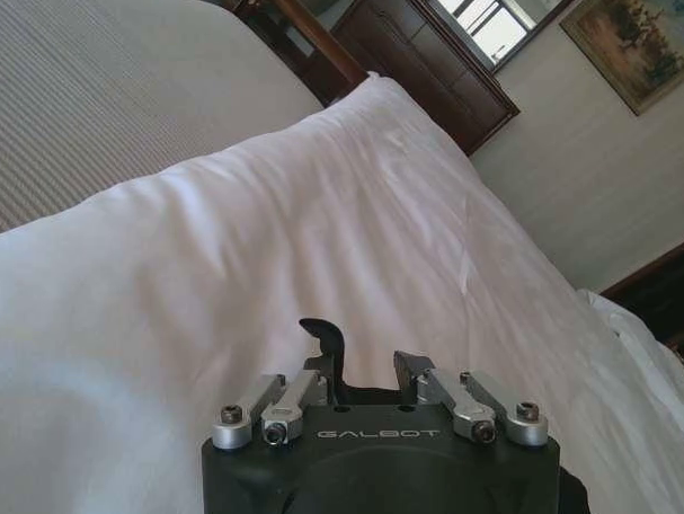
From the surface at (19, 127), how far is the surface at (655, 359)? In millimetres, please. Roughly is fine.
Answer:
About 1656mm apart.
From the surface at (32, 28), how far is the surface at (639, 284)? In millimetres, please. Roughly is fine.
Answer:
About 3728mm apart.
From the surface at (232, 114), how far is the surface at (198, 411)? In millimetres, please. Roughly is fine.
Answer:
About 744mm apart.
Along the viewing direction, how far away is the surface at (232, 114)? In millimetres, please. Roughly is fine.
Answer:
About 841mm from the camera.
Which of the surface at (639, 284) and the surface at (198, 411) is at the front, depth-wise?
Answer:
The surface at (198, 411) is nearer the lens.
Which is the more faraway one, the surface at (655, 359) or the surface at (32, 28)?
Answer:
The surface at (655, 359) is more distant.
